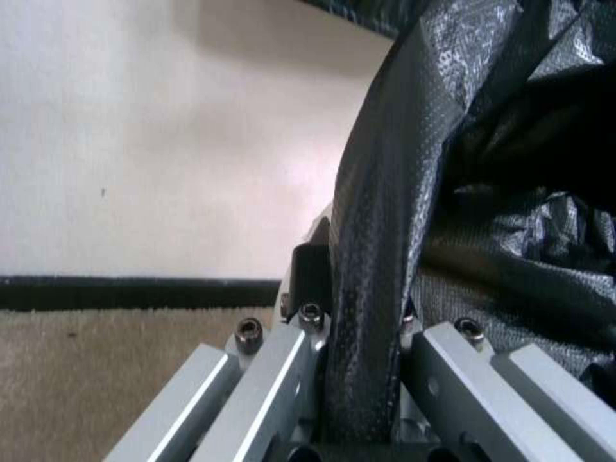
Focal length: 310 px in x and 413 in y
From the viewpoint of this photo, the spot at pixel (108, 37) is 27.7 centimeters away.
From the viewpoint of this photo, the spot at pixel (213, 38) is 30.6 centimeters away.
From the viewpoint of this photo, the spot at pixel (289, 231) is 50.1 centimeters away.
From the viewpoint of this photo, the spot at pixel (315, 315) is 10.4 centimeters away.
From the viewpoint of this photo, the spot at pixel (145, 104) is 31.9 centimeters away.
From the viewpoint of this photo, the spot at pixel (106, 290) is 44.0 centimeters away.
